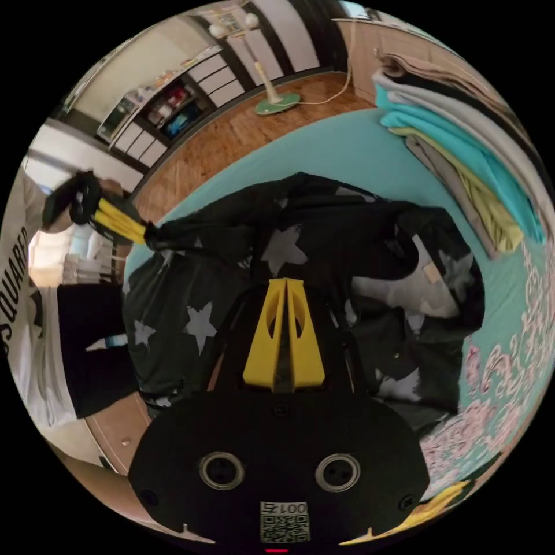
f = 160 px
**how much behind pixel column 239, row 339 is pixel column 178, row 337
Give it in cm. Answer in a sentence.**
Depth-wise, pixel column 178, row 337 exceeds pixel column 239, row 339 by 18.7 cm.

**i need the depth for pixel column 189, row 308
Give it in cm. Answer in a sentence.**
Pixel column 189, row 308 appears at a camera distance of 26.3 cm.

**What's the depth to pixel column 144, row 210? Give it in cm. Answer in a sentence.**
From the lens, pixel column 144, row 210 is about 159.6 cm away.

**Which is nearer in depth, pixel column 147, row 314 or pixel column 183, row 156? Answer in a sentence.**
The nearer to the camera, of pixel column 147, row 314 and pixel column 183, row 156, is pixel column 147, row 314.

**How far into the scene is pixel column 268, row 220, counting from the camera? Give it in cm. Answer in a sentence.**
The distance between the lens and pixel column 268, row 220 is 22.9 cm.

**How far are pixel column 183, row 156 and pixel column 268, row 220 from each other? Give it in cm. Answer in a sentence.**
Pixel column 183, row 156 and pixel column 268, row 220 are 225.1 cm apart.

